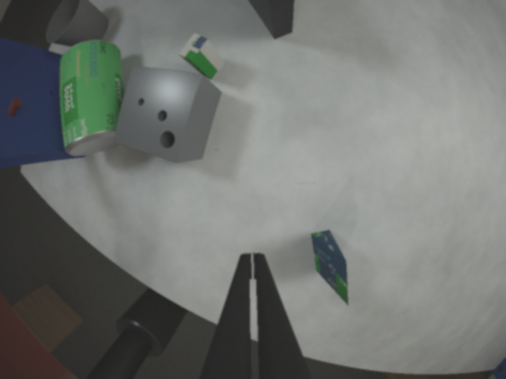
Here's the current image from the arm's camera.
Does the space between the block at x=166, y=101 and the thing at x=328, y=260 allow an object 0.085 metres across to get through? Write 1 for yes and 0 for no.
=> 1
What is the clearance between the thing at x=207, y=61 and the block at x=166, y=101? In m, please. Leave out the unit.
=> 0.009
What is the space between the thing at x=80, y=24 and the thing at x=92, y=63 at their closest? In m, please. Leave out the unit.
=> 0.040
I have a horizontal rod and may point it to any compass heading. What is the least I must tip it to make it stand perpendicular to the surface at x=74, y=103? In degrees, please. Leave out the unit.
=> 74
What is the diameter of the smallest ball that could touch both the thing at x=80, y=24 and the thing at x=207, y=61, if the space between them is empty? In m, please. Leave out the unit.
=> 0.170
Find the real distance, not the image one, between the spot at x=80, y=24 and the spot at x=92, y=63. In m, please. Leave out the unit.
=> 0.091
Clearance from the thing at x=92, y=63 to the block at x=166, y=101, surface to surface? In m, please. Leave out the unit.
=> 0.008
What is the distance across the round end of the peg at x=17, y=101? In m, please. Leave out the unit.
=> 0.011
